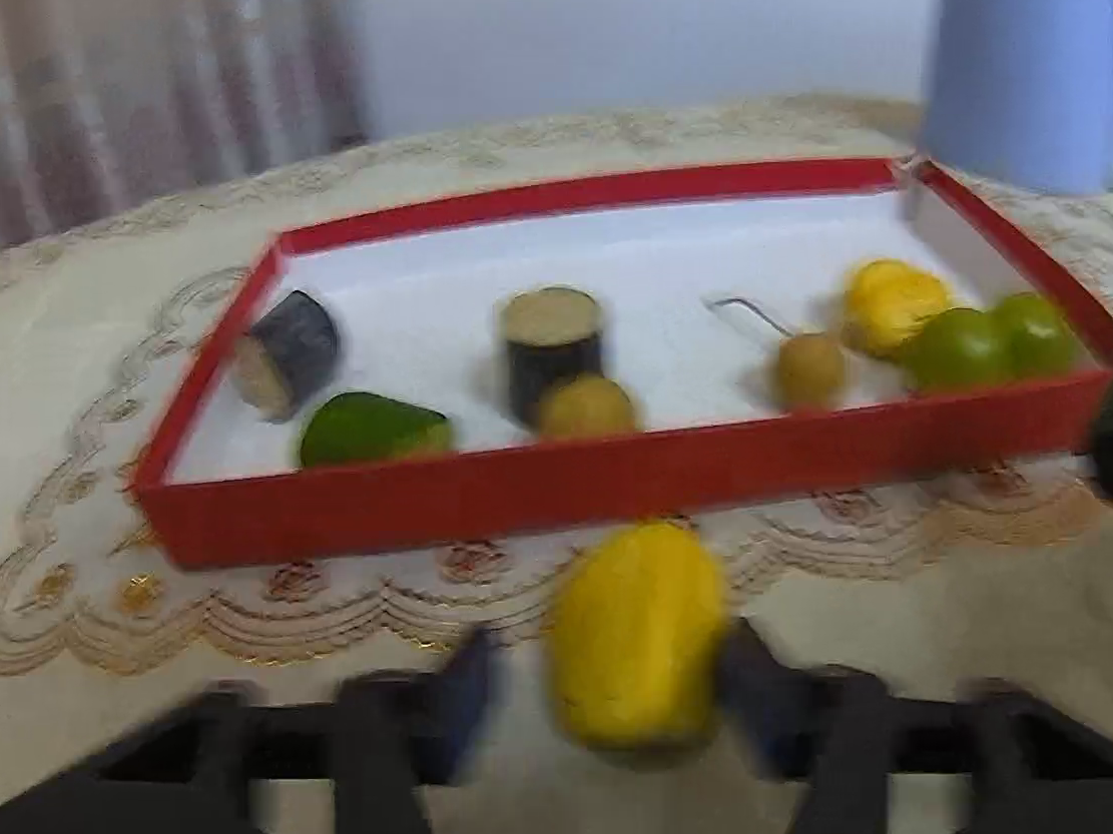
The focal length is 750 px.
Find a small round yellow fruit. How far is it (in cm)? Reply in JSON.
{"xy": [810, 365], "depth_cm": 22.5}
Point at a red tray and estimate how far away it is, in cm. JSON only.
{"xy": [527, 487], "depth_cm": 19.2}
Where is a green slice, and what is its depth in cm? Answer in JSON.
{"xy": [360, 424], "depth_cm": 19.5}
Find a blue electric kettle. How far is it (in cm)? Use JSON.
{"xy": [1033, 89], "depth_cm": 38.9}
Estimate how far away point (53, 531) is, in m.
0.218
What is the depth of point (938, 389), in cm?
21.9
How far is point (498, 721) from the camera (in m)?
0.161
